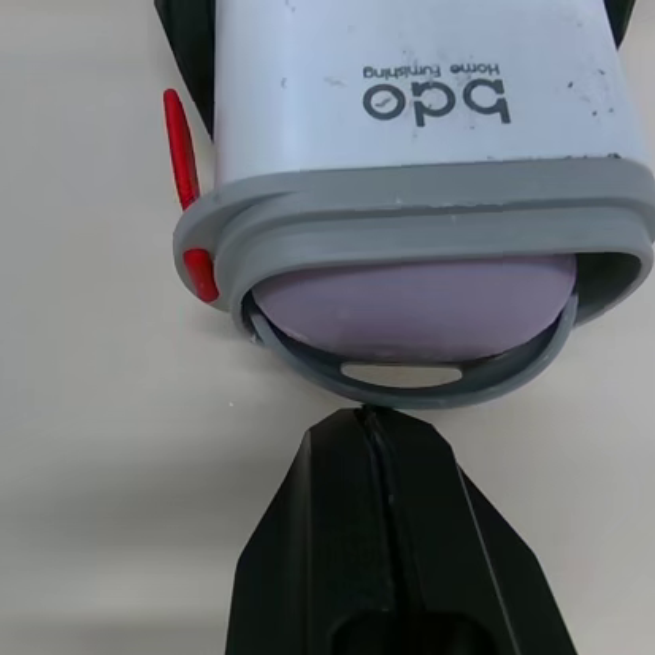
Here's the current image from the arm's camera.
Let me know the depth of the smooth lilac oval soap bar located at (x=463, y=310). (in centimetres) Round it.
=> 8
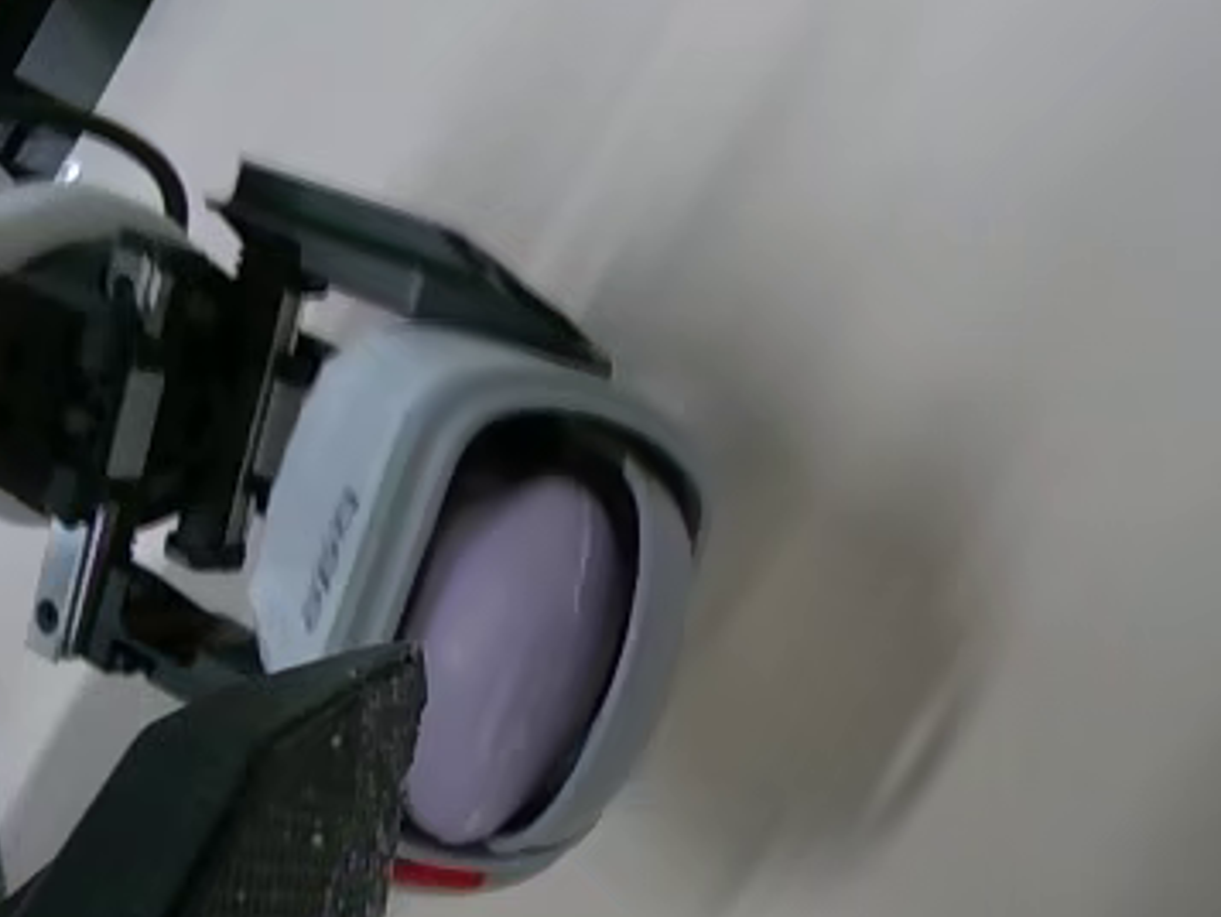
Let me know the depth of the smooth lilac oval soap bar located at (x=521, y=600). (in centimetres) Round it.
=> 17
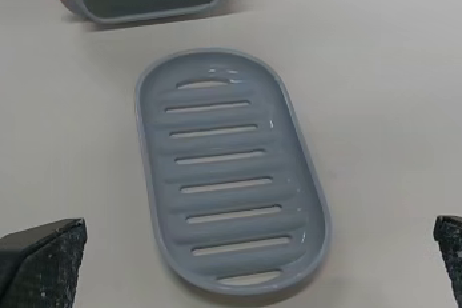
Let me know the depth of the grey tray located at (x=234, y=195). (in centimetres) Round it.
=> 16
